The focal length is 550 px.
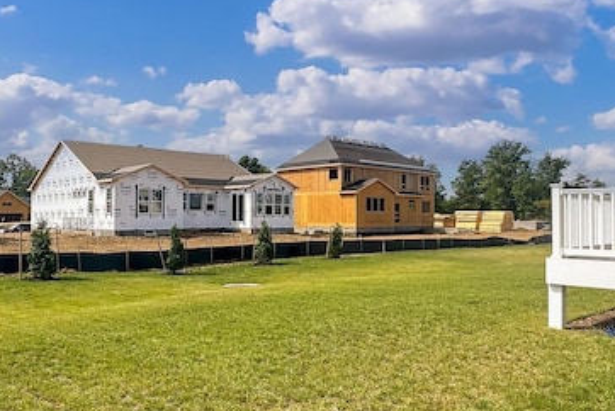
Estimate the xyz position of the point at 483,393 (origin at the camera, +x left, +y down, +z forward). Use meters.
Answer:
(-1.44, 1.54, 4.38)

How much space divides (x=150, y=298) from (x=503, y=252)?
1793 cm

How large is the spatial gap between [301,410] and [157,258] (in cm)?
1342

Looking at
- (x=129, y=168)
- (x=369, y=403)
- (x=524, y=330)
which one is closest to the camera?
(x=369, y=403)

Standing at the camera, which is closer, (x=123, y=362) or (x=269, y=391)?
(x=269, y=391)

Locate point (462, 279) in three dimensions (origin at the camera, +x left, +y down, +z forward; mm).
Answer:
(-3639, 1751, 12764)

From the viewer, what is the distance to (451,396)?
432 centimetres

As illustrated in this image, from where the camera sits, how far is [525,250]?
25.6m

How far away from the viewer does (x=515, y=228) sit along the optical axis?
1841 inches

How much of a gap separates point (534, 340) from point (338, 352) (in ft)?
7.41

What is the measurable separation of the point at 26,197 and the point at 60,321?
76.6 metres

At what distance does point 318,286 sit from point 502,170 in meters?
58.8

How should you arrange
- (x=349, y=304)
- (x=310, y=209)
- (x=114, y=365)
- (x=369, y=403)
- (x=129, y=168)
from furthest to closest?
(x=310, y=209) → (x=129, y=168) → (x=349, y=304) → (x=114, y=365) → (x=369, y=403)

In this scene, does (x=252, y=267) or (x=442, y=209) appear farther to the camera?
(x=442, y=209)

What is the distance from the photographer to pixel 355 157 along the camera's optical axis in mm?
37443

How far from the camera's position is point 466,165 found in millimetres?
68175

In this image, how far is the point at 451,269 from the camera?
16.2m

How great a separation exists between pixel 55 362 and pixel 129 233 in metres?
22.9

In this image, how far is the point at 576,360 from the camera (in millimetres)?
5245

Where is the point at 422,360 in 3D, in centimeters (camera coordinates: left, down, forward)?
(-115, 156, 538)

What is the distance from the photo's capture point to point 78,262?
15.1m

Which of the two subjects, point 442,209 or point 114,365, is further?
point 442,209

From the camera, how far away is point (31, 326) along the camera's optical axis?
748cm
